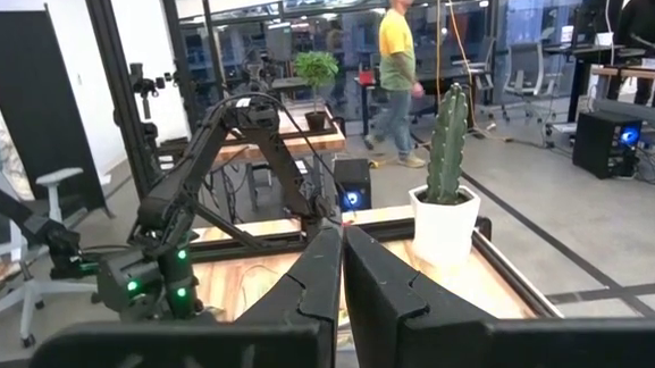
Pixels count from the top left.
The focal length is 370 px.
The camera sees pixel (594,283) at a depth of 6.5 feet.
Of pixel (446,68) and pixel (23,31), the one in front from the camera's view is pixel (23,31).
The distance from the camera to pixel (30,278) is 6.6 feet.
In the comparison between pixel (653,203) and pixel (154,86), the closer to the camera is pixel (154,86).
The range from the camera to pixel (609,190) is 9.8 feet.
